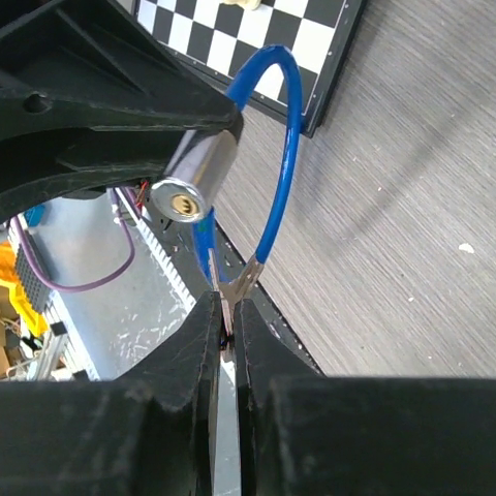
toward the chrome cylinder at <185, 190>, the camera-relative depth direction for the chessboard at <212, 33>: closer
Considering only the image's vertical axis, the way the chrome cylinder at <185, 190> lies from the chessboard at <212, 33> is down.
